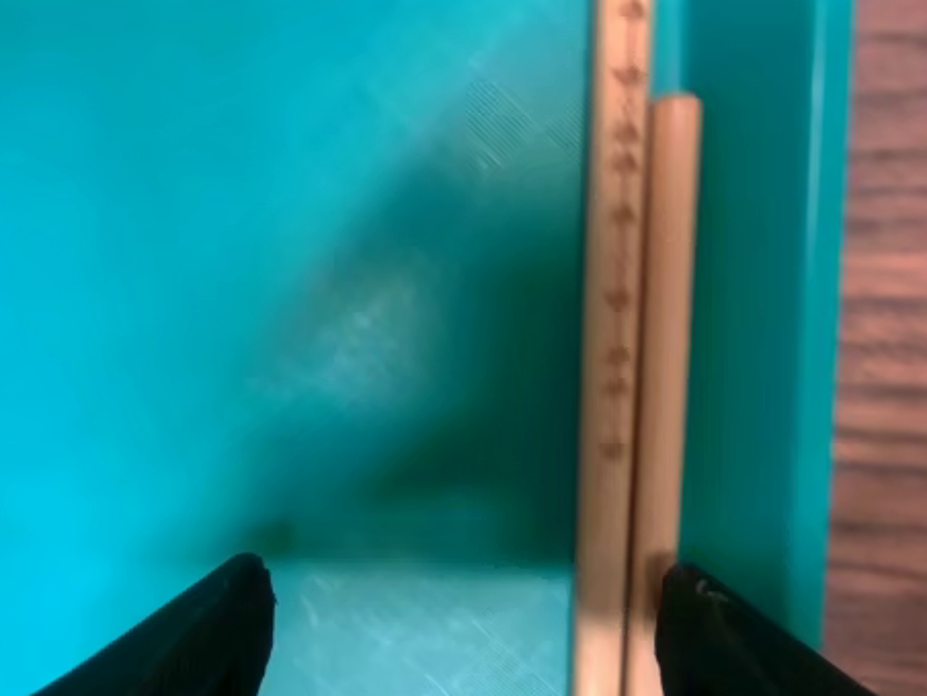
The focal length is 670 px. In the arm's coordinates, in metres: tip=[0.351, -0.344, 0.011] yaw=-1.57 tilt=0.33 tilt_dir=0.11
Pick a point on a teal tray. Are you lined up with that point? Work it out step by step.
Teal tray: pixel (199, 202)
Going straight down, the gripper lands at: (463, 556)
Gap right in the image ≈ -0.041 m
Gap up in the image ≈ 0.055 m
Image right, in the arm's axes = (cos(yaw), sin(yaw)) = (cos(-1.57), sin(-1.57)) = (0.001, -1.000)
Image up, in the arm's axes = (-sin(yaw), cos(yaw)) = (1.000, 0.001)
Move = gap right × image right + gap up × image up = -0.041 × (0.001, -1.000) + 0.055 × (1.000, 0.001) = (0.055, 0.041) m
Target = tip + move = (0.351, -0.344) + (0.055, 0.041) = (0.406, -0.303) m
Distance to move = √(0.055² + 0.041²) = 0.069 m
Lined up (within 0.02 m)? 0.069 ≥ 0.02, so no
